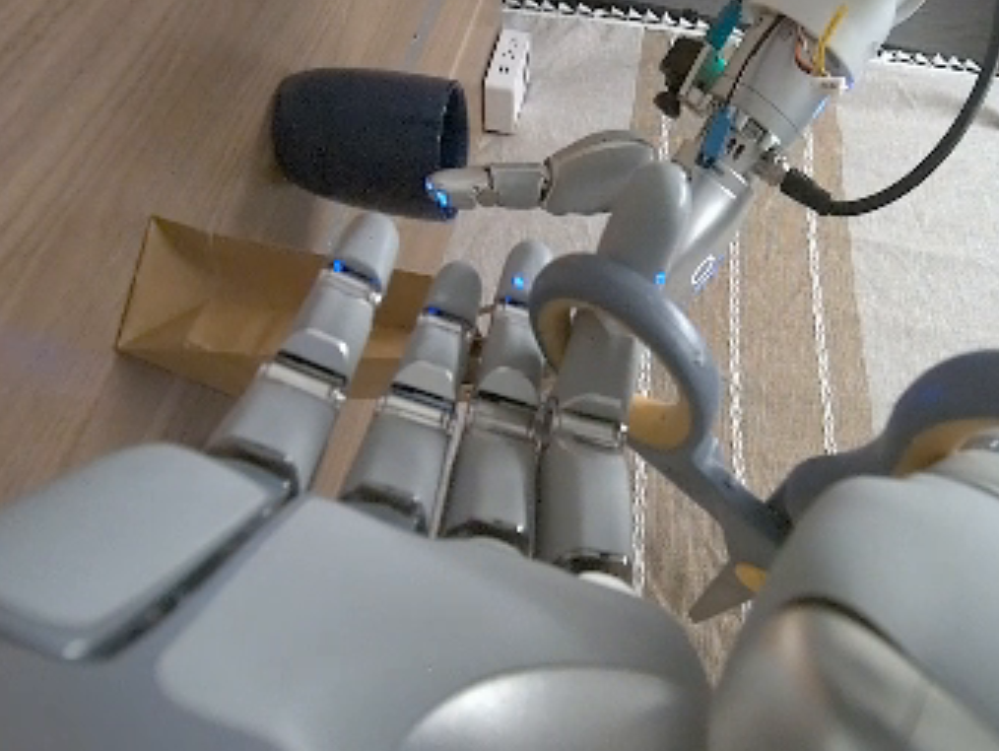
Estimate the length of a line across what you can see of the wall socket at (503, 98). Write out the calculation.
True size ~ 16.5 cm
Endpoints: (499, 135), (511, 32)
Size in pixels = sqrt((511 - 499)**2 + (135 - 32)**2) = 104 px
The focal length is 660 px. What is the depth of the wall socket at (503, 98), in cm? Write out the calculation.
Depth = focal length * true size / size in pixels = 660 * 16.5 / 104 = 104.7 cm
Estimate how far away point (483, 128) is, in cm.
96.7
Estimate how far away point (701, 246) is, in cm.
37.2
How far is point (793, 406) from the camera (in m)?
0.767
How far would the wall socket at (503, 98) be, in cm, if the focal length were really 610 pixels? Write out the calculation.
Depth = focal length * true size / size in pixels = 610 * 16.5 / 104 = 96.8 cm
